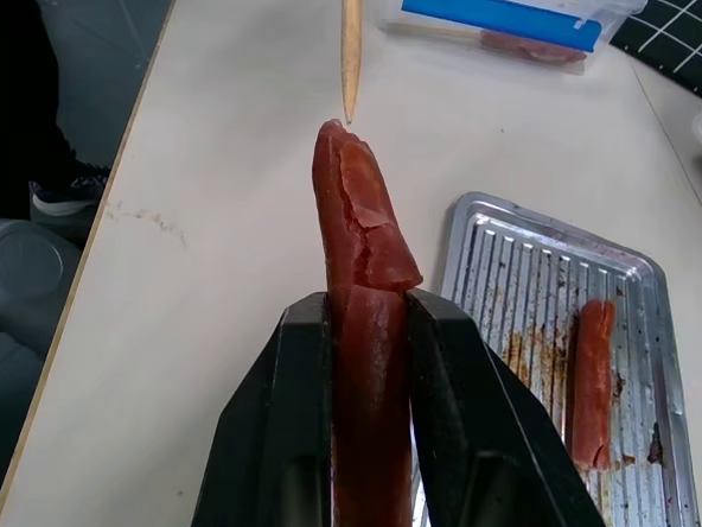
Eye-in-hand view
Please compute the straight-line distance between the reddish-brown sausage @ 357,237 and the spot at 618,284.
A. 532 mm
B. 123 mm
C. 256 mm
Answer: C
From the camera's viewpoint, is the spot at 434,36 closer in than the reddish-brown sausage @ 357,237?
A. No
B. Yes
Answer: A
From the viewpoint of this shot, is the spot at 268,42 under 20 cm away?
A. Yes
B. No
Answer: B
